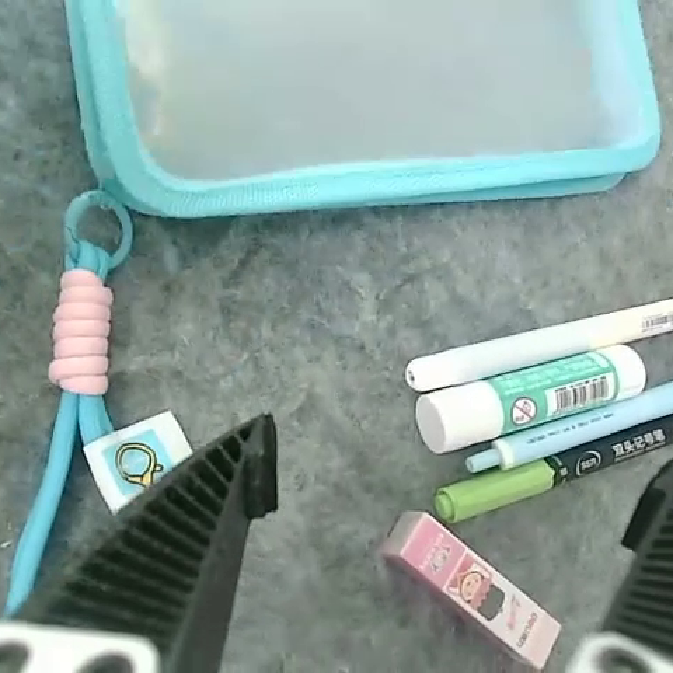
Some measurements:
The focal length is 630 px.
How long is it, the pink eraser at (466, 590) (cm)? 6.2 centimeters
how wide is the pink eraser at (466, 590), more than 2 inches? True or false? false
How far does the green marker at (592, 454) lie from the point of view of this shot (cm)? 21.9 centimeters
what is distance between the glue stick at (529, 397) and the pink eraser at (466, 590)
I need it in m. 0.064 meters
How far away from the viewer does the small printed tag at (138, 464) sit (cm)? 18.1 centimeters
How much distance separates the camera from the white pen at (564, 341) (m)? 0.224 meters
